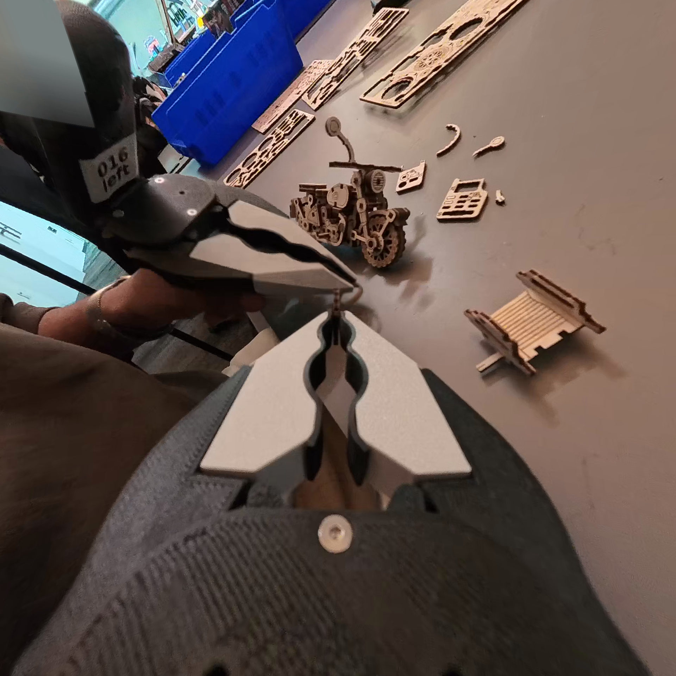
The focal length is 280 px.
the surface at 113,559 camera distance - 50mm
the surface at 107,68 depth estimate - 129mm
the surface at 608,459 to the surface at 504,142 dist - 210mm
